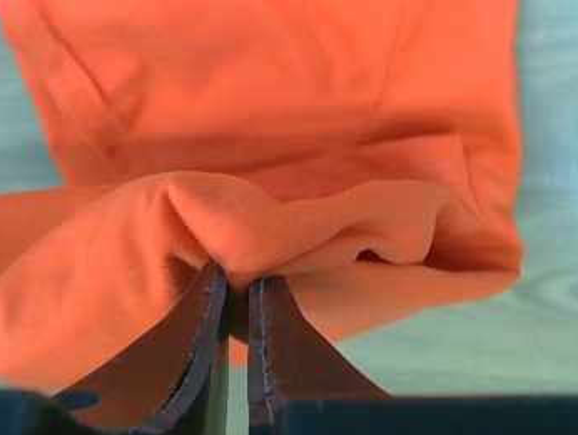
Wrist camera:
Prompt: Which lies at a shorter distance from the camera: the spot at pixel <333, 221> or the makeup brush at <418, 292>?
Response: I can't find the makeup brush in this picture.

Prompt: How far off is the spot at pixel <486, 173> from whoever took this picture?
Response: About 26cm.

